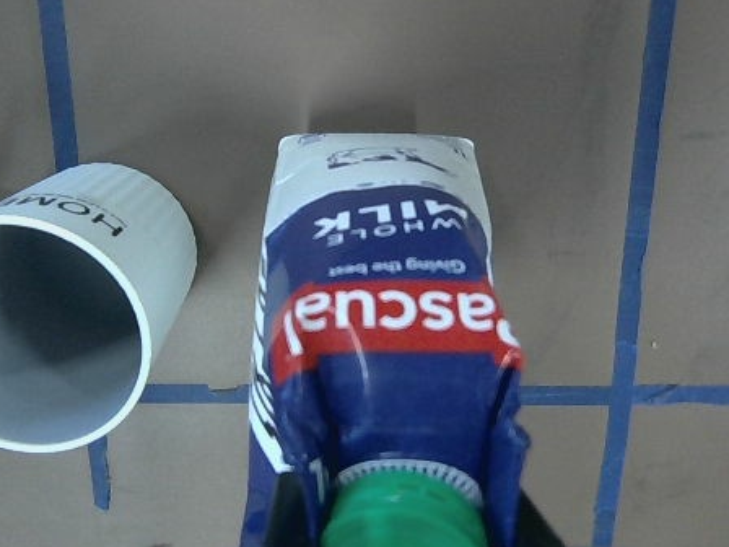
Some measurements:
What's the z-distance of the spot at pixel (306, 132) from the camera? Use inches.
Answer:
12.2 inches
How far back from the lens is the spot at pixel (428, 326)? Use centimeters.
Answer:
14.3 centimeters
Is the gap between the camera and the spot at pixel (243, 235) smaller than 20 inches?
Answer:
Yes
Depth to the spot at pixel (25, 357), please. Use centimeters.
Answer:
29.2 centimeters
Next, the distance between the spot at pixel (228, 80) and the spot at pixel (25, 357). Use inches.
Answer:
5.3 inches
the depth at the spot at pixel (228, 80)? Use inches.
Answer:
11.9 inches
